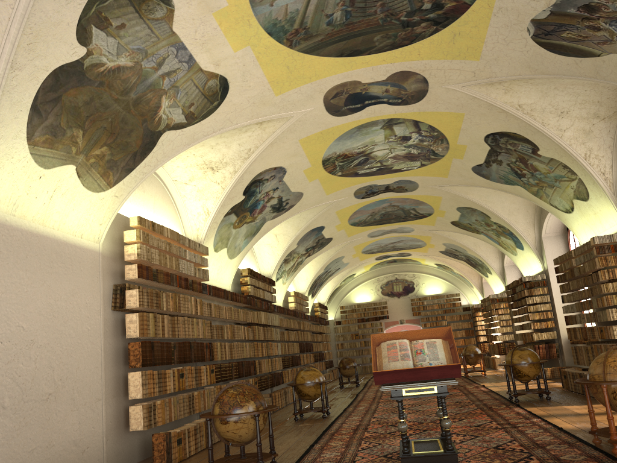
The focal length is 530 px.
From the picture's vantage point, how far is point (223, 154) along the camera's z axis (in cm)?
1327

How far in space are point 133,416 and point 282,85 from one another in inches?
280

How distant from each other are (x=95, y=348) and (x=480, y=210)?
1593cm

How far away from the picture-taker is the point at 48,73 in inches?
290

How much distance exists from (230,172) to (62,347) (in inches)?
257

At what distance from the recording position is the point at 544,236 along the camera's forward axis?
67.1 feet

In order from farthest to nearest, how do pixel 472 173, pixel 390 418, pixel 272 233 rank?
pixel 272 233, pixel 472 173, pixel 390 418

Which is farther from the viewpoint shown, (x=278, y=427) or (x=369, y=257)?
(x=369, y=257)

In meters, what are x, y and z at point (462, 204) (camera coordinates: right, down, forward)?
(6.10, -1.48, 21.15)

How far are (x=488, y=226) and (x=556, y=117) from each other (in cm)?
1041

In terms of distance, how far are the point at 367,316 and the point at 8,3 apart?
3341 cm

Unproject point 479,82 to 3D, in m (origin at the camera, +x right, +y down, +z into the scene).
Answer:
(3.73, -3.47, 11.65)

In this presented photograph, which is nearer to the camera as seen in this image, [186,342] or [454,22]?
[454,22]

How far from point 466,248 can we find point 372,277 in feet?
37.9

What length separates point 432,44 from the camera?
34.1 ft

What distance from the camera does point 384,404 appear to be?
53.9ft

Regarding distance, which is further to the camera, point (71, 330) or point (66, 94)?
point (71, 330)

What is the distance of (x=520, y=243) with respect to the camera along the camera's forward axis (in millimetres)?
21482

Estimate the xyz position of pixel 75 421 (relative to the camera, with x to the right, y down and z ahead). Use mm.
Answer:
(-3787, 2908, 8688)

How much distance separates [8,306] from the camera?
24.7 ft

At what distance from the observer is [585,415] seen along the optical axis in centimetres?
1090

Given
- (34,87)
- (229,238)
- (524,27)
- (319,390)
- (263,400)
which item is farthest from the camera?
(229,238)

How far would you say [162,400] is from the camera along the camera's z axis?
35.0ft
